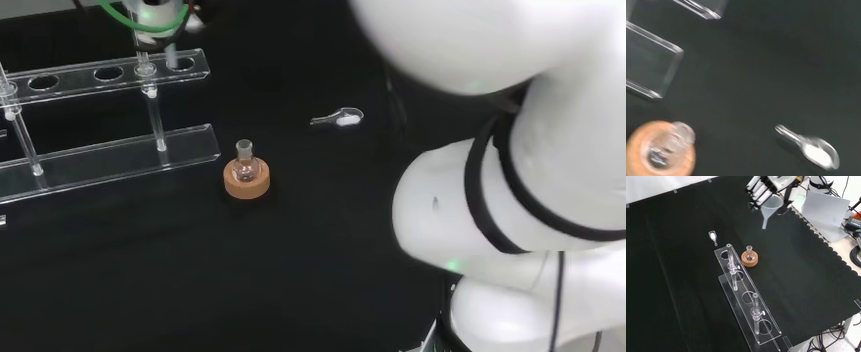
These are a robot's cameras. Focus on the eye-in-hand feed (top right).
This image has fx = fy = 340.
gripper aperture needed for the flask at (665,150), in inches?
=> I'd estimate 1.7 in.
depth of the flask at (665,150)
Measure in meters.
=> 0.380 m or so.
